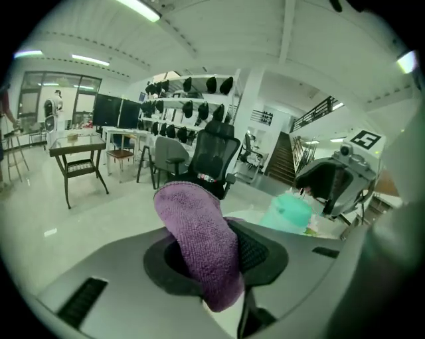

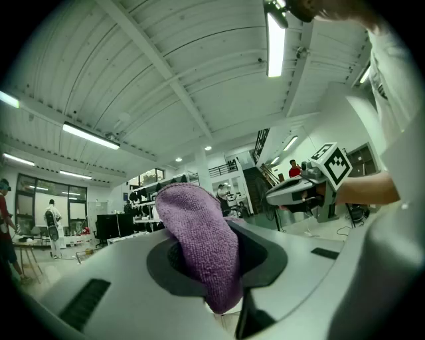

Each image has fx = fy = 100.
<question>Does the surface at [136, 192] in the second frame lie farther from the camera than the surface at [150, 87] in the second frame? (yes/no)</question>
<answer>Yes.</answer>
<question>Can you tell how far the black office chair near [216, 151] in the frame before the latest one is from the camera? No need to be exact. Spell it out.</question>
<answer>One hundred fifteen centimetres.</answer>
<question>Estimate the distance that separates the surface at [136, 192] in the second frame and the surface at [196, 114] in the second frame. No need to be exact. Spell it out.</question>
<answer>Two hundred forty-seven centimetres.</answer>
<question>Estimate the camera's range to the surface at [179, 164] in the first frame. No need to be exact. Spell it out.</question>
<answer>One hundred five centimetres.</answer>
